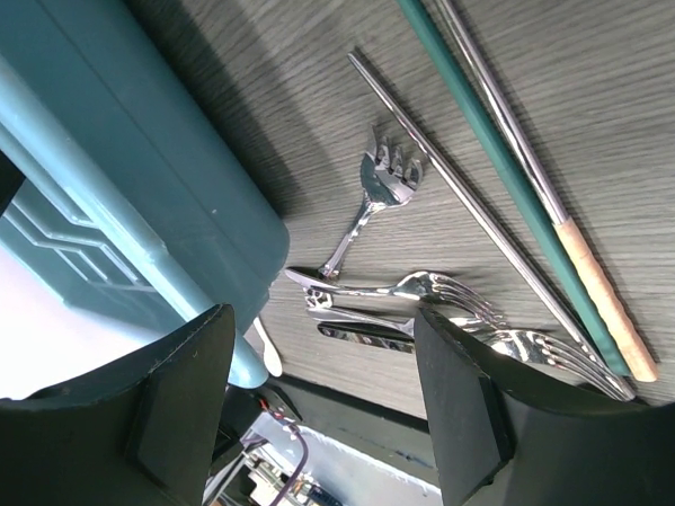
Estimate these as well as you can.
Query: What depth does the camera see the spot at (144, 417) at? [meters] Return JSON.
Result: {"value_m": 0.077}
Query: what depth is the spot at (196, 414) at
[meters] Return JSON.
Result: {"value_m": 0.106}
Query: which is nearer, the spot at (97, 97) or the spot at (49, 147)
Return JSON.
Result: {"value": "spot at (49, 147)"}
